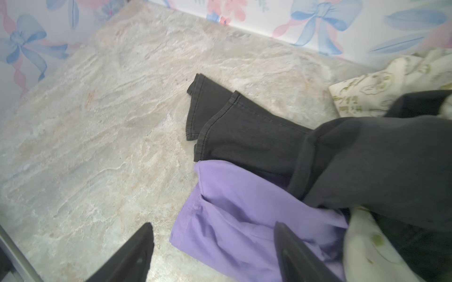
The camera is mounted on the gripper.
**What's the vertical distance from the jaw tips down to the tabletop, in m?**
0.217 m

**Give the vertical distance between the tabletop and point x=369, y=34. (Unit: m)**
0.050 m

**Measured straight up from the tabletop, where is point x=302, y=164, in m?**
0.098 m

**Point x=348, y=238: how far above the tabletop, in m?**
0.087 m

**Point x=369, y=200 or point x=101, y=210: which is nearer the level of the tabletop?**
point x=101, y=210

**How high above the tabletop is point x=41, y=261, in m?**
0.000 m

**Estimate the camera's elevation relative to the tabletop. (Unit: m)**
0.323 m

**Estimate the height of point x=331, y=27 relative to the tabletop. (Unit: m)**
0.045 m

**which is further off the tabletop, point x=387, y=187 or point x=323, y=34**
point x=387, y=187

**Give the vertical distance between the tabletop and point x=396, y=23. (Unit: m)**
0.077 m

